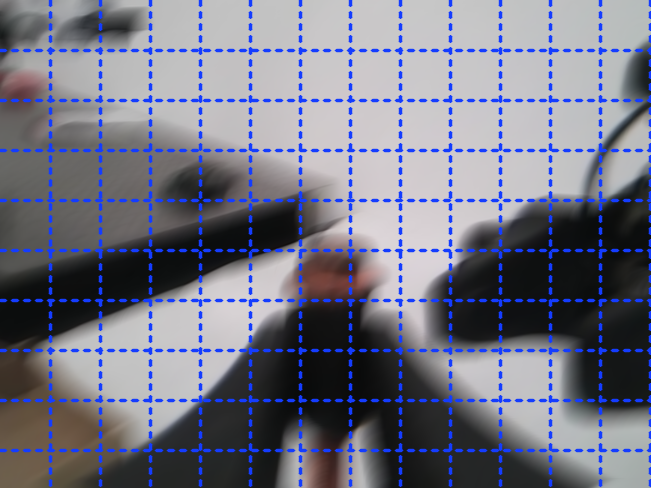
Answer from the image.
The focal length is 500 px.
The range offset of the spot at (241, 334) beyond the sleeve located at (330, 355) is 440 millimeters.
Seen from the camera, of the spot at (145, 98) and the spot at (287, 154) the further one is the spot at (145, 98).
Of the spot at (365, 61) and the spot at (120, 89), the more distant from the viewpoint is the spot at (120, 89).
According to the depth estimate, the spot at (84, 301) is 570 millimeters from the camera.
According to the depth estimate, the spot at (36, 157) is 832 millimeters from the camera.
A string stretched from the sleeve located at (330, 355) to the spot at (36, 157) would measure 879 millimeters.
